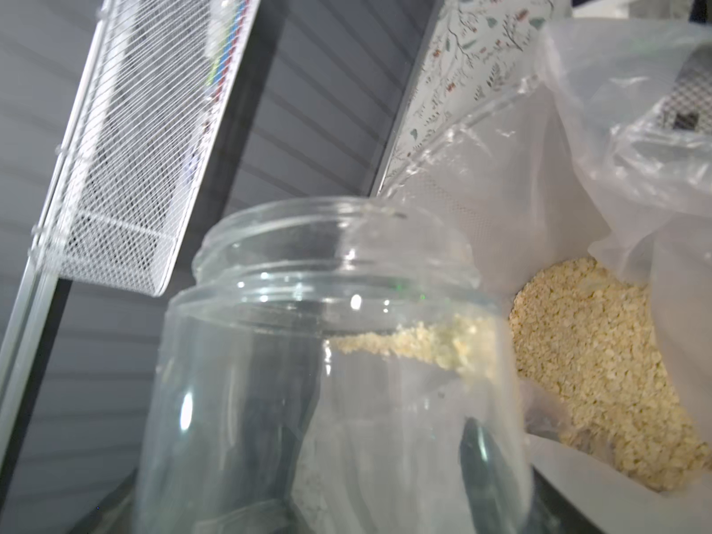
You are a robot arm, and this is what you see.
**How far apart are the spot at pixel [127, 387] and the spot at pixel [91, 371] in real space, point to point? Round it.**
5 cm

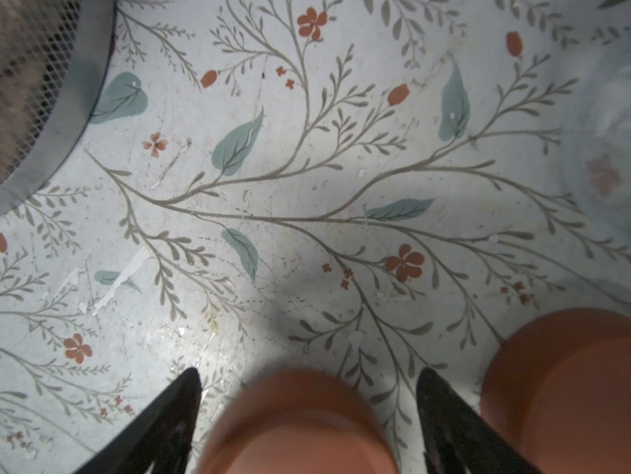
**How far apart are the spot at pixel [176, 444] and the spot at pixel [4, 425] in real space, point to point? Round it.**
13 cm

